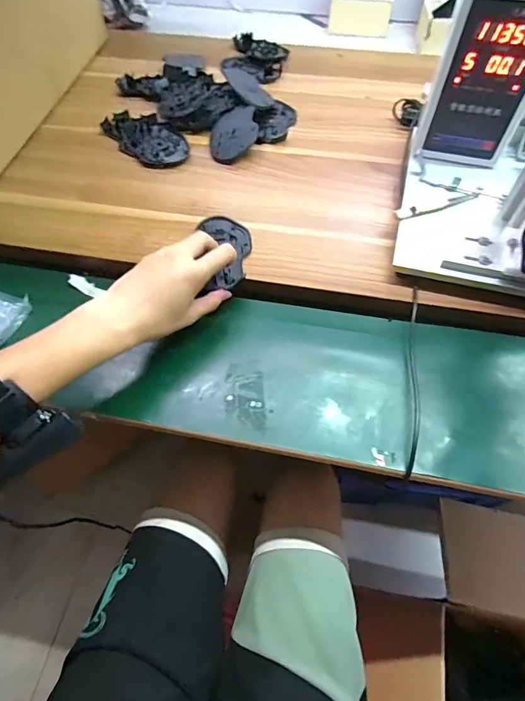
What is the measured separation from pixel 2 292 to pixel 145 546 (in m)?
0.347

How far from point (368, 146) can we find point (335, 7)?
1.539 ft

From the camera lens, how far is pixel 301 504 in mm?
562

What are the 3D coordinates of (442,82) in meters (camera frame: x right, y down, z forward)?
(0.209, -0.311, 0.465)

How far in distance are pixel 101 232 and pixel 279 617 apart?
492 millimetres

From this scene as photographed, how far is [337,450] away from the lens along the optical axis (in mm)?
389

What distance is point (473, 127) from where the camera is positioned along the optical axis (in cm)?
49.1

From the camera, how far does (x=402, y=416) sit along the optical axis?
40.4 centimetres

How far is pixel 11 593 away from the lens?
0.945 m

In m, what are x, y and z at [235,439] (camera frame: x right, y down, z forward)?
(-0.027, 0.090, 0.403)

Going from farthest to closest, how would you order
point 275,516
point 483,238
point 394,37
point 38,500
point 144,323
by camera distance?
1. point 38,500
2. point 394,37
3. point 275,516
4. point 483,238
5. point 144,323

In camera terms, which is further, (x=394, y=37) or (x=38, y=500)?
(x=38, y=500)

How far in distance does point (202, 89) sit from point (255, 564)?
706 mm

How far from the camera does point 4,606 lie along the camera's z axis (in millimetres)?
934

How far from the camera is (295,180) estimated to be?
58.3 cm

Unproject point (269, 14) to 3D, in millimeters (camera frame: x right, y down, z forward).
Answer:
(15, -764, 912)

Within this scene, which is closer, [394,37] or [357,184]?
[357,184]

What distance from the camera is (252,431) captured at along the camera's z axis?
15.79 inches

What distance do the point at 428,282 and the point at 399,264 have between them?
3.9 cm

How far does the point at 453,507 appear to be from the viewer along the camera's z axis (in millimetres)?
663

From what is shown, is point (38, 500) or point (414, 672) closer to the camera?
point (414, 672)

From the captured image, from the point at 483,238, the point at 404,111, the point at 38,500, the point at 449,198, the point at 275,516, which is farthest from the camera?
the point at 38,500

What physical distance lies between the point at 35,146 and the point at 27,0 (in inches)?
9.27
